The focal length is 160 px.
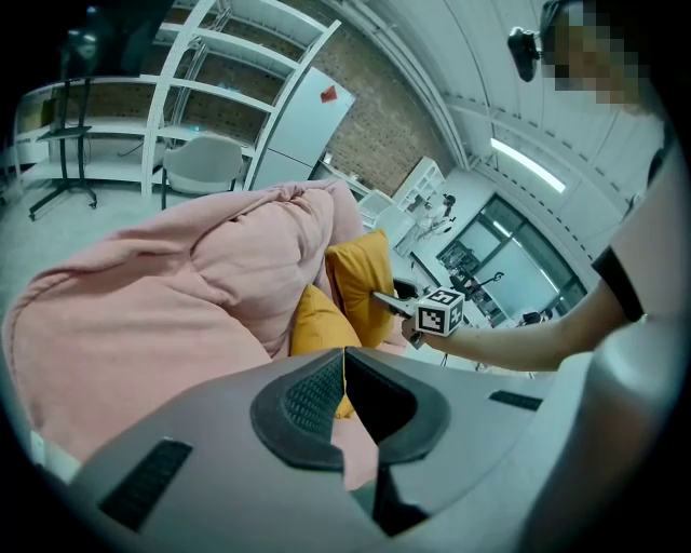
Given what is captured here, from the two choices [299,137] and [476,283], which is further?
[476,283]

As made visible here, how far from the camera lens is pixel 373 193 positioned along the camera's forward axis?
5.690 feet

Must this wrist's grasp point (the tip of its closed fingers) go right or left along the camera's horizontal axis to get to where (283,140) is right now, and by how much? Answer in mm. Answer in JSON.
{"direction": "left", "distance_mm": 538}

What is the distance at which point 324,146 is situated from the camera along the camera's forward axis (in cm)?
140.0

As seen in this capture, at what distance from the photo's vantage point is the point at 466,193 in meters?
2.890

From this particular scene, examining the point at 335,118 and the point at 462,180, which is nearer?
the point at 335,118

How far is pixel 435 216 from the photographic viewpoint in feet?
10.782

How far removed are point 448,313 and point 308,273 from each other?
253 mm

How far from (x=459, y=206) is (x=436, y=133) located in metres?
1.622

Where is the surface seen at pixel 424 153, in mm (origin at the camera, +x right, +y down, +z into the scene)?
(1573, -2201, 2513)

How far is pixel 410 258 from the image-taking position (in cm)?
359.4

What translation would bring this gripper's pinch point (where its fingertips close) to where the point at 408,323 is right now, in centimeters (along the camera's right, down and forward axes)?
(13.4, 6.1, 21.4)

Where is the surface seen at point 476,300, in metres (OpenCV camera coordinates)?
(2.915, 0.673, 2.909)

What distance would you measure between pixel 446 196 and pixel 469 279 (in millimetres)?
1865

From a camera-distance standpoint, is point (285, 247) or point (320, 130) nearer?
point (285, 247)

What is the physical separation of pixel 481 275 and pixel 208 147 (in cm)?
440.1

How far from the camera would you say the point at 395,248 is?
3426mm

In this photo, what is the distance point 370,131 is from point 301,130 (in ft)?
4.198

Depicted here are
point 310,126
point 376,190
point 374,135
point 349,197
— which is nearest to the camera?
point 349,197

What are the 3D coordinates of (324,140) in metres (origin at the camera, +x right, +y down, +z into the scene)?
(-0.171, -1.271, 1.358)

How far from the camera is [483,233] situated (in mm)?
2868

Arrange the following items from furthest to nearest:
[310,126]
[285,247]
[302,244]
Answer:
[310,126], [302,244], [285,247]

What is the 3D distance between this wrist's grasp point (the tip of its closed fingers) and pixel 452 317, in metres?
0.250

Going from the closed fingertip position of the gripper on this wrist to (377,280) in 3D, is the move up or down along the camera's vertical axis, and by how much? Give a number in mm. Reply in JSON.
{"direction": "up", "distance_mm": 29}

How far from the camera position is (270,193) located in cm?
19.8

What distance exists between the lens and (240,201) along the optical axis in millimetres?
142

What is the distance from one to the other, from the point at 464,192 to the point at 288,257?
4.263 m
